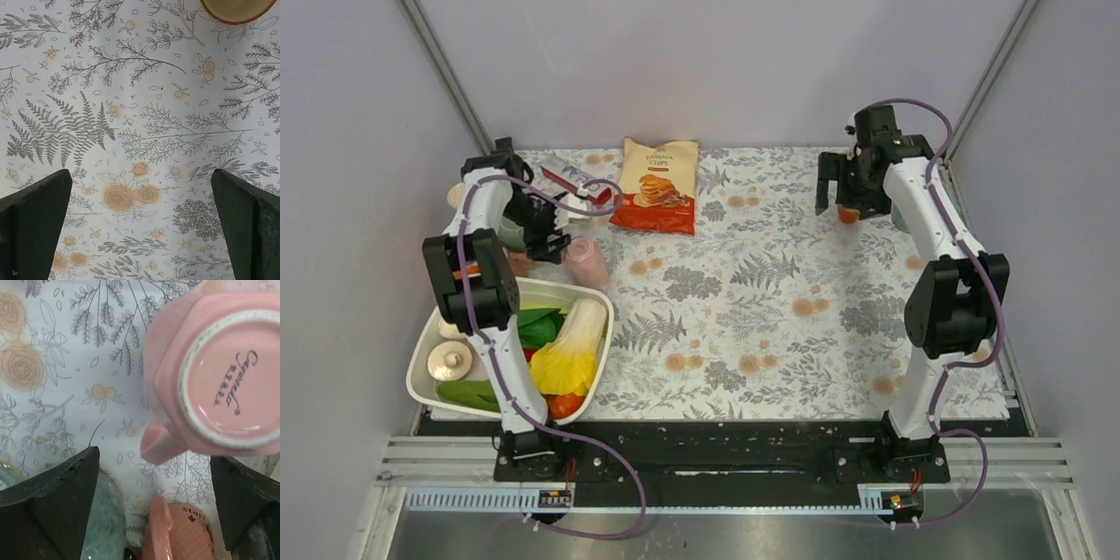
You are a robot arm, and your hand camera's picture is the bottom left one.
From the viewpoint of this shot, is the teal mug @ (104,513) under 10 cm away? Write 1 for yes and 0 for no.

0

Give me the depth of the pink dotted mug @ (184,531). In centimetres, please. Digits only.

20.1

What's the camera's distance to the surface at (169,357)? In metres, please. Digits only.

0.082

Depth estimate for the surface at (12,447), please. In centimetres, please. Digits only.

23.9

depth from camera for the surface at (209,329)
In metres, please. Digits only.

0.075

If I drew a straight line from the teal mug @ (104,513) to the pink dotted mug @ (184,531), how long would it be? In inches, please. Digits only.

2.6

